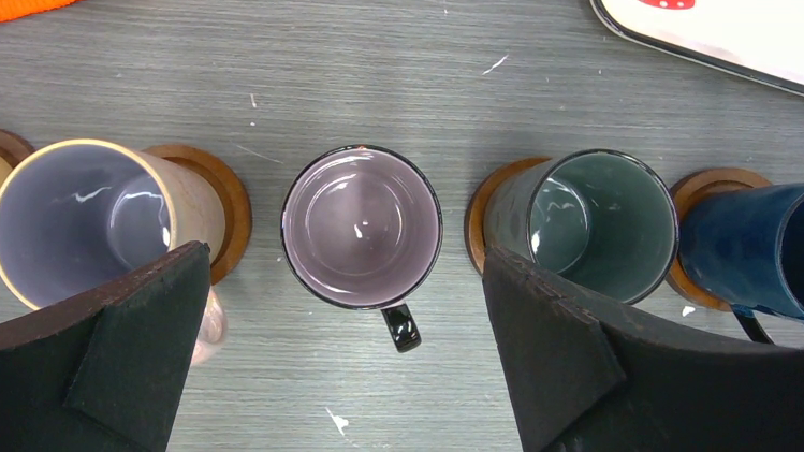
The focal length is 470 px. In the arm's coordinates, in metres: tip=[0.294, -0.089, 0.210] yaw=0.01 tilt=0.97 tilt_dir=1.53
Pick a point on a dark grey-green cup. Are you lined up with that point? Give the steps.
Dark grey-green cup: pixel (579, 213)
Going straight down, the gripper lands at: (330, 246)
Offset right in the picture ≈ 0.185 m
Offset up in the picture ≈ 0.024 m
Picture right, in the arm's axes = (cos(yaw), sin(yaw)) = (cos(0.01), sin(0.01)) = (1.000, 0.010)
Picture up, in the arm's axes = (-sin(yaw), cos(yaw)) = (-0.010, 1.000)
Move = offset right × picture right + offset up × picture up = 0.185 × (1.000, 0.010) + 0.024 × (-0.010, 1.000) = (0.185, 0.026) m
New position = tip + move = (0.294, -0.089) + (0.185, 0.026) = (0.479, -0.063) m
Distance to move = √(0.185² + 0.026²) = 0.187 m
Lined up (within 0.02 m)? 0.187 ≥ 0.02, so no
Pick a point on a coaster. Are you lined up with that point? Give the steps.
Coaster: pixel (212, 164)
Going straight down, the gripper lands at: (330, 246)
Offset right in the picture ≈ -0.084 m
Offset up in the picture ≈ 0.058 m
Picture right, in the arm's axes = (cos(yaw), sin(yaw)) = (cos(0.01), sin(0.01)) = (1.000, 0.010)
Picture up, in the arm's axes = (-sin(yaw), cos(yaw)) = (-0.010, 1.000)
Move = offset right × picture right + offset up × picture up = -0.084 × (1.000, 0.010) + 0.058 × (-0.010, 1.000) = (-0.085, 0.057) m
New position = tip + move = (0.294, -0.089) + (-0.085, 0.057) = (0.209, -0.032) m
Distance to move = √((-0.085)² + 0.057²) = 0.102 m
Lined up (within 0.02 m)? 0.102 ≥ 0.02, so no
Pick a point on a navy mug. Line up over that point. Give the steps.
Navy mug: pixel (743, 237)
Going straight down, the gripper lands at: (330, 246)
Offset right in the picture ≈ 0.262 m
Offset up in the picture ≈ 0.005 m
Picture right, in the arm's axes = (cos(yaw), sin(yaw)) = (cos(0.01), sin(0.01)) = (1.000, 0.010)
Picture up, in the arm's axes = (-sin(yaw), cos(yaw)) = (-0.010, 1.000)
Move = offset right × picture right + offset up × picture up = 0.262 × (1.000, 0.010) + 0.005 × (-0.010, 1.000) = (0.262, 0.008) m
New position = tip + move = (0.294, -0.089) + (0.262, 0.008) = (0.556, -0.081) m
Distance to move = √(0.262² + 0.008²) = 0.262 m
Lined up already (within 0.02 m)? 0.262 ≥ 0.02, so no
